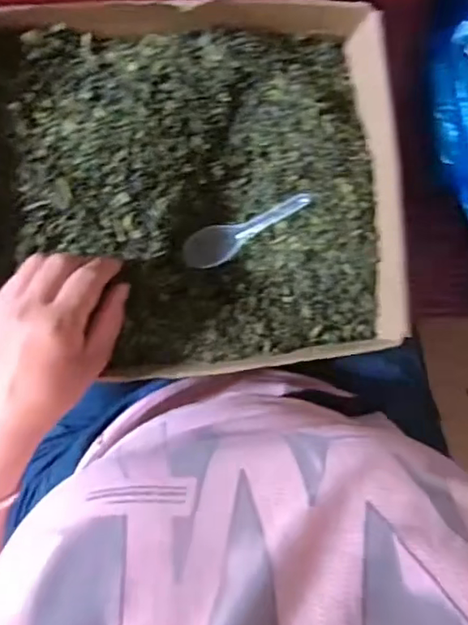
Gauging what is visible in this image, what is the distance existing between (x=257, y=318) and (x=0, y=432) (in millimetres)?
204

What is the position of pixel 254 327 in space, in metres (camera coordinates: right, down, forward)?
(0.015, 0.011, 0.441)

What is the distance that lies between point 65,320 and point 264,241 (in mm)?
198

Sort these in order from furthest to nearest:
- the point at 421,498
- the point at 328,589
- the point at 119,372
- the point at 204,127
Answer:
1. the point at 204,127
2. the point at 119,372
3. the point at 421,498
4. the point at 328,589

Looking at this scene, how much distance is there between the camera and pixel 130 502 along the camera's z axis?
0.289 meters

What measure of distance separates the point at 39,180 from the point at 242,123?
180 mm

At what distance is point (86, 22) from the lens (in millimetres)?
427

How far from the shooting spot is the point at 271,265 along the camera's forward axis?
0.474 meters

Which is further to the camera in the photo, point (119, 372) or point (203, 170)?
point (203, 170)

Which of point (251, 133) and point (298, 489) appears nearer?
point (298, 489)

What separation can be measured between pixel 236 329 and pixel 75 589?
0.228 metres

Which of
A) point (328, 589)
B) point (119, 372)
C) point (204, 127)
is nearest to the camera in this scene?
point (328, 589)

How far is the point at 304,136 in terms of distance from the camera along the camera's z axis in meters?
0.462

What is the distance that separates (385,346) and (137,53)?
0.309 m

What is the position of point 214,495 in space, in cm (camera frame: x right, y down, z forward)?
(-1.1, 9.1, 29.2)

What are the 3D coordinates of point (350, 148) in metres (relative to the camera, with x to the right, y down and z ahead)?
(0.095, -0.134, 0.455)

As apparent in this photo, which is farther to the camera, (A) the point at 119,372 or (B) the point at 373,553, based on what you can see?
(A) the point at 119,372

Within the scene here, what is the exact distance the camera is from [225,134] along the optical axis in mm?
466

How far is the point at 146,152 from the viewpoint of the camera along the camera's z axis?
1.414 feet

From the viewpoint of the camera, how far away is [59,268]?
1.177 feet

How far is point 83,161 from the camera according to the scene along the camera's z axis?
0.415m

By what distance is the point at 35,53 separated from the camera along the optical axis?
16.33 inches

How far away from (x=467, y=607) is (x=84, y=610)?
153mm
